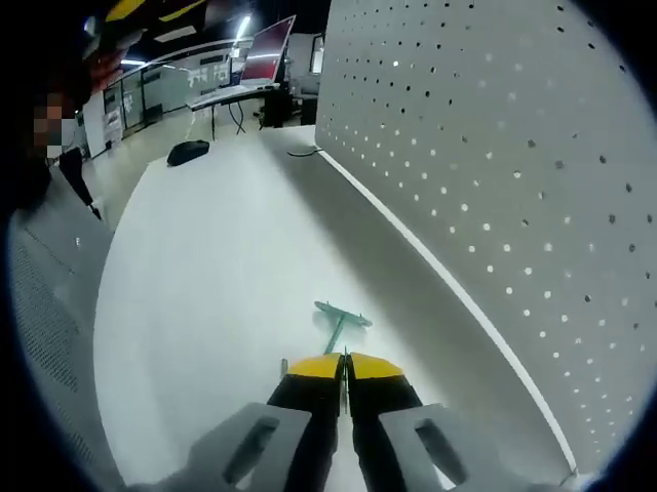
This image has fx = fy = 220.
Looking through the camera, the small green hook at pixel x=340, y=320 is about 0.153 m away.
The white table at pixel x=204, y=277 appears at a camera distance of 0.171 m.
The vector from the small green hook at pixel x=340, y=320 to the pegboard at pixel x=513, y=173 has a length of 0.166 m.
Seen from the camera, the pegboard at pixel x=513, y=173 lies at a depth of 0.108 m.
